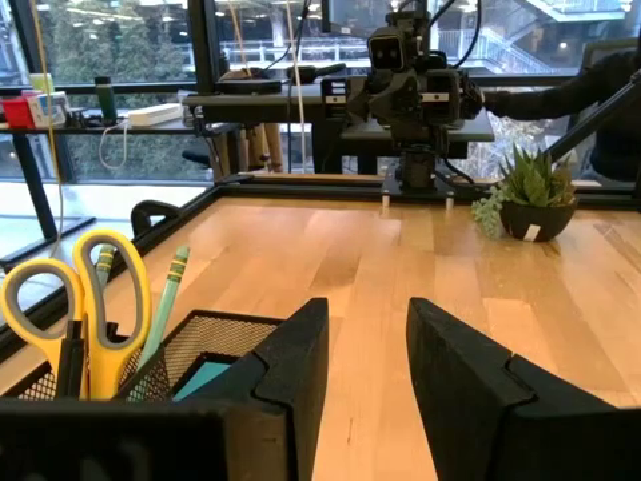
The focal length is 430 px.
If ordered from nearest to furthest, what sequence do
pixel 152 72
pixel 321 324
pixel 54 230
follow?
pixel 321 324
pixel 54 230
pixel 152 72

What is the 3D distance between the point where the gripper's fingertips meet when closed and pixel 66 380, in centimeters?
16.3

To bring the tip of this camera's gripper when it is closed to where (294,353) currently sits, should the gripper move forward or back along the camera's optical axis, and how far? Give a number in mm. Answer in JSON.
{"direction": "back", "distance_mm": 35}

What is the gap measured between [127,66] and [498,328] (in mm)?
3550

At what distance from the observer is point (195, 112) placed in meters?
1.177

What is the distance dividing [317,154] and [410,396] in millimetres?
859

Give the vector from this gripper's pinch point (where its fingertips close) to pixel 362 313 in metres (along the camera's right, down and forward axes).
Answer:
(0.031, 0.054, 0.330)

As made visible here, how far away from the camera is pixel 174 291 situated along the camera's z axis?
0.804 feet

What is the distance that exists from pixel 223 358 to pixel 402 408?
15.6cm

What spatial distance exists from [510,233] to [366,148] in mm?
528

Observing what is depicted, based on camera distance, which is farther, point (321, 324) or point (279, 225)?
point (279, 225)

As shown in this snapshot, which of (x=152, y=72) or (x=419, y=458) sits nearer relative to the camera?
(x=419, y=458)

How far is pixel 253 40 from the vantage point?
2.976 metres

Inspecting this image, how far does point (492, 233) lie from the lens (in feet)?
2.007

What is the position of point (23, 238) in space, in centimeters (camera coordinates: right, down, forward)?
(-196.6, -1.2, 288.0)

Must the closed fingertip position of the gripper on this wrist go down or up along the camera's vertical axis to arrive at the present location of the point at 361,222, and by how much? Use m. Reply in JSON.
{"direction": "up", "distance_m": 0.048}

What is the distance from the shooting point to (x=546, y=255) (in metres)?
0.543

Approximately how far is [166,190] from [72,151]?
85.0 centimetres

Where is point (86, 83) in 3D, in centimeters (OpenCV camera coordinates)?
(-179.4, -120.1, 333.9)

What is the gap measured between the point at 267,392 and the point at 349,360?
0.325 m

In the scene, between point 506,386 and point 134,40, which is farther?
point 134,40

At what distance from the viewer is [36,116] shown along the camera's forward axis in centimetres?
215.4

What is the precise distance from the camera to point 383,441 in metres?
0.293

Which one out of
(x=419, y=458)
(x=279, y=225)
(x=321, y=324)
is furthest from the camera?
(x=279, y=225)

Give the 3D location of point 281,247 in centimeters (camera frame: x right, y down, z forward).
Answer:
(-5.4, 1.0, 59.5)

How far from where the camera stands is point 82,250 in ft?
0.757

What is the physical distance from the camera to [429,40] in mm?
622
